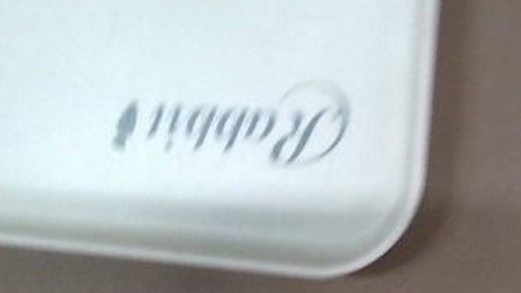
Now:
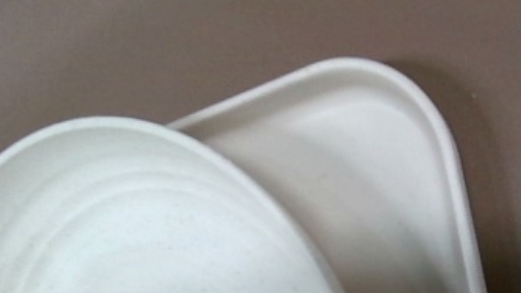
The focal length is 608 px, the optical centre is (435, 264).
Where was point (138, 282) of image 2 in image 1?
out of view
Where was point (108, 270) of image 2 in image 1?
out of view
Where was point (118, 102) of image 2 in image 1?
out of view
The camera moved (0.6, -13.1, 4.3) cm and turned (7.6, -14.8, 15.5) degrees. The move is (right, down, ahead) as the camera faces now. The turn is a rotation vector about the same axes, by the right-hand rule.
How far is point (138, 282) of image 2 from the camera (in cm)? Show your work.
Same point in image 1: out of view, so can't triangulate
Depth by eye: about 18.9 cm
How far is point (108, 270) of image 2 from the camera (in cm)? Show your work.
Same point in image 1: out of view, so can't triangulate
Depth by eye: about 19.2 cm
